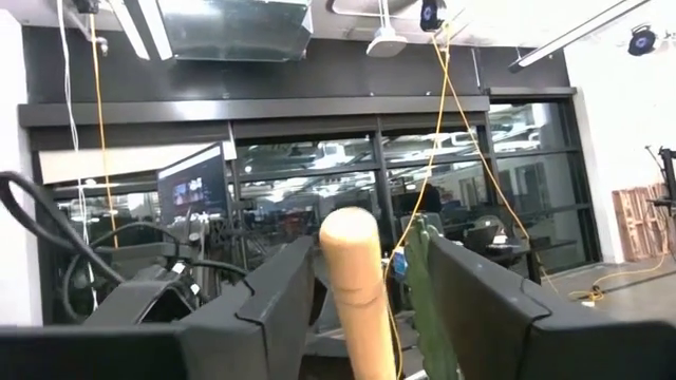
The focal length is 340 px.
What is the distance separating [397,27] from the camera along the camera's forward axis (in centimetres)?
363.3

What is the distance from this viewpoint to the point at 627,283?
144.63 inches

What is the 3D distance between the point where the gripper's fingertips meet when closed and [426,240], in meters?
0.346

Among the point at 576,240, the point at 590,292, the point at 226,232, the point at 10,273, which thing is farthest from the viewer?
the point at 576,240

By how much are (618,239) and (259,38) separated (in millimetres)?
5129

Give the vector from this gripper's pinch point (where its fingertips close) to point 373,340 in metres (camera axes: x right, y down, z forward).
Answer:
(-0.001, 0.032, 0.004)

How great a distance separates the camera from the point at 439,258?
0.309ft

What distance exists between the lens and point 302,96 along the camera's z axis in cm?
345.9

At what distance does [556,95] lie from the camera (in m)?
4.631

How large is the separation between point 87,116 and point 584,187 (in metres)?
5.883

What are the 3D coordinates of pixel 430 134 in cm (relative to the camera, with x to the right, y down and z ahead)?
(100.7, -64.5, 401.3)

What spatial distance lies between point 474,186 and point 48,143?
4.288 metres

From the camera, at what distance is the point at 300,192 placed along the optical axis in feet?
12.068

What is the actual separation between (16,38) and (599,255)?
679.1cm

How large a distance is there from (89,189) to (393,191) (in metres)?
2.912

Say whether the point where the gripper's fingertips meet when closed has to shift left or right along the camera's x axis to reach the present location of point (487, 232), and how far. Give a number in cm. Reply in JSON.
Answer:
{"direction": "right", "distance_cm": 113.5}

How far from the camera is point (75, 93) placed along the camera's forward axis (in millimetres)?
2854

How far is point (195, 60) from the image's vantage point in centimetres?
320.2

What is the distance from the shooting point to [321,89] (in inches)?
138.93

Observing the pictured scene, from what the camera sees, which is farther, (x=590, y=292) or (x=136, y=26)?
(x=590, y=292)

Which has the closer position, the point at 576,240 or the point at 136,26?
the point at 136,26

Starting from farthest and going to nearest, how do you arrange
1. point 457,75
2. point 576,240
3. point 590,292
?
1. point 576,240
2. point 457,75
3. point 590,292

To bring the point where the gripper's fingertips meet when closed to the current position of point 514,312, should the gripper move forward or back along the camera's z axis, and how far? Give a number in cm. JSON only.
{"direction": "back", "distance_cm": 4.7}

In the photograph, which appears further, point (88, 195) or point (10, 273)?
point (88, 195)

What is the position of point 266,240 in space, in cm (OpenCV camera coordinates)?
(-81.0, 52.7, 355.1)

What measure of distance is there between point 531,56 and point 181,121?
3.377 m

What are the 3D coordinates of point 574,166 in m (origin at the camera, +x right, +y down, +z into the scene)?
(3.227, -0.327, 4.764)
